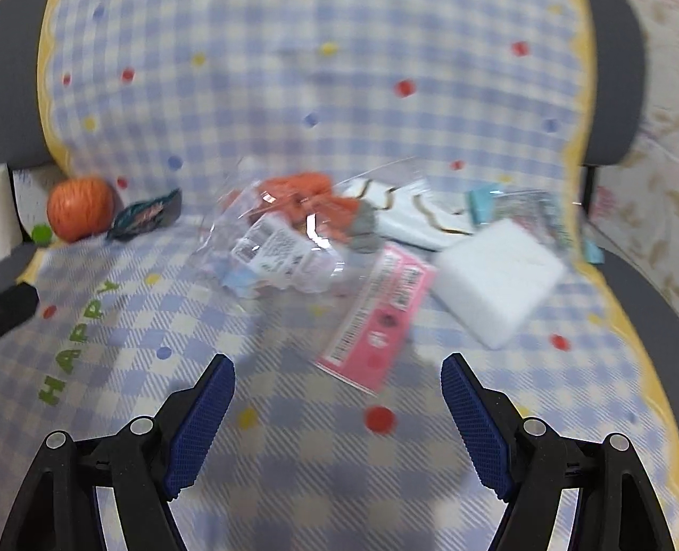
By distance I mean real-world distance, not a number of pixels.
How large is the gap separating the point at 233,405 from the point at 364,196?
206 mm

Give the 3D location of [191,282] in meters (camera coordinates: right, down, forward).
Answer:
(-0.102, 0.005, 0.210)

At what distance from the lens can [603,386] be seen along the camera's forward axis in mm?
163

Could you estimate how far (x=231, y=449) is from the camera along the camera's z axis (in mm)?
129

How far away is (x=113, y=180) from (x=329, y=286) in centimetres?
27.2

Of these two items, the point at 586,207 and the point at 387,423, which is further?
the point at 586,207

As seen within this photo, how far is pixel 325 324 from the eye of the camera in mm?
187

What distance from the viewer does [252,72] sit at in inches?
8.90

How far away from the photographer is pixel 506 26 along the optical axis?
0.683ft

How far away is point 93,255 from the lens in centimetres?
24.0

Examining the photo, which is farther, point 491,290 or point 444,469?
point 491,290

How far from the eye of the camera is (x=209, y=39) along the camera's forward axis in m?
0.199

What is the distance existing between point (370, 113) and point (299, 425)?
24.8 centimetres

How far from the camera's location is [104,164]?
26.3 centimetres

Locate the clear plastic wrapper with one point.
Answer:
[279,252]

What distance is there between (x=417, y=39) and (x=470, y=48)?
4.9 centimetres

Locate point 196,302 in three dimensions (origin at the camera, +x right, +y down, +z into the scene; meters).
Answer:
(-0.092, 0.018, 0.197)

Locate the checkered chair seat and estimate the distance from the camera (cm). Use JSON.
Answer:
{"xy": [332, 470], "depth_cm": 12.4}

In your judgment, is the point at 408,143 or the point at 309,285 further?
the point at 408,143
